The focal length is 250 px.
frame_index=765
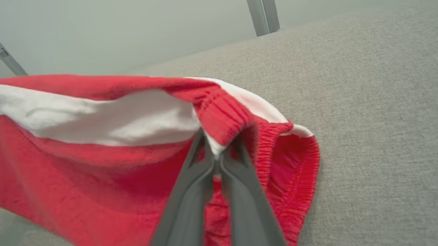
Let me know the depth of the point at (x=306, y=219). 16.8 centimetres
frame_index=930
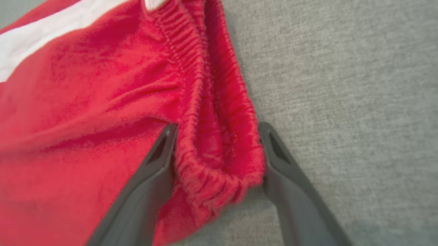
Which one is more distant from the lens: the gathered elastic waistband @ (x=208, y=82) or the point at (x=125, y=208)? the gathered elastic waistband @ (x=208, y=82)
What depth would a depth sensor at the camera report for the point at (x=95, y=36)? 11.7 centimetres
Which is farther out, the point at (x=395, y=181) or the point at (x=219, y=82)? the point at (x=219, y=82)
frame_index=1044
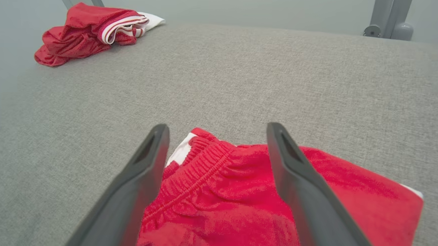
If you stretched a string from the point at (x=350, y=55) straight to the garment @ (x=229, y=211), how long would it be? 25.2 centimetres
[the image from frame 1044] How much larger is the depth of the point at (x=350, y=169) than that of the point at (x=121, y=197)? 9.3 centimetres
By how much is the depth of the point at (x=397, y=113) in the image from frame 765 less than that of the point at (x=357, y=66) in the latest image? 7.9 centimetres
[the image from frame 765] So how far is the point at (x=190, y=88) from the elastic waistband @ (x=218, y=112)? 1.9 centimetres
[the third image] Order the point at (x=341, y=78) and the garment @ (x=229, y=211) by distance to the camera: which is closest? the garment @ (x=229, y=211)
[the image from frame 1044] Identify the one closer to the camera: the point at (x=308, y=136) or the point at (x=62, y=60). the point at (x=308, y=136)
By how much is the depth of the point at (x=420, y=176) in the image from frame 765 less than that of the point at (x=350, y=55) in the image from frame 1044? 13.8 centimetres
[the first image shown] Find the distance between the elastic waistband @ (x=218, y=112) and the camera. 9.2 centimetres
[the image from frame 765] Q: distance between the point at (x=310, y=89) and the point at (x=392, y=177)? 11.7 centimetres
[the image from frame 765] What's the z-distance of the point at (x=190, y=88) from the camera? 10.2 centimetres
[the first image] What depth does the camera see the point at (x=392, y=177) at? 16.8 centimetres
